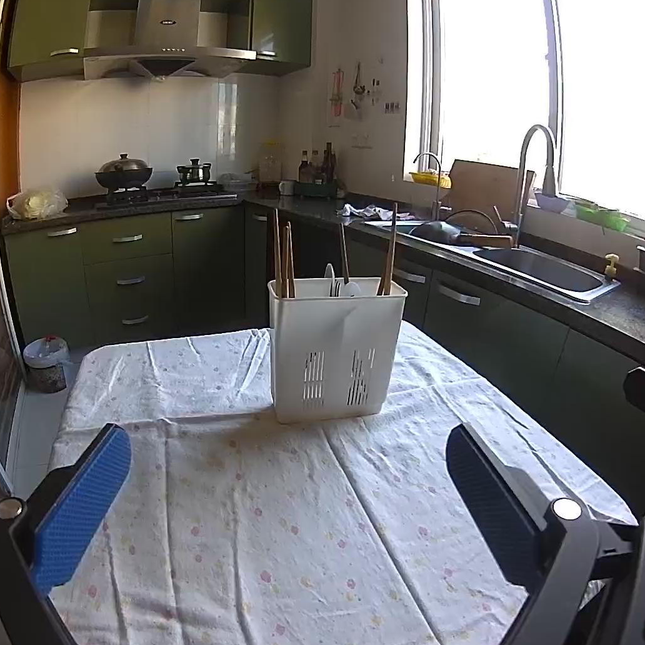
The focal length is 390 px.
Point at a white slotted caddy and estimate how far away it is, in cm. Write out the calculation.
Position in the image: (336, 347)
Endpoints: (270, 351), (395, 347)
Size in pixels = √((395 - 270)² + (351 - 347)²) = 125 px
Real size ≈ 13.8 cm
Distance from the camera = focal length · real size / size in pixels = 390 · 13.8 / 125 = 43.1 cm
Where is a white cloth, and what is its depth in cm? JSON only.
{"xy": [291, 538], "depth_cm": 29.4}
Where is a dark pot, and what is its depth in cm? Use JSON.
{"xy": [124, 172], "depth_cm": 176.3}
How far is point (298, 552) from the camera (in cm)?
27.9
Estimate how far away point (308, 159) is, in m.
2.16
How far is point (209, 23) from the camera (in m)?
1.91
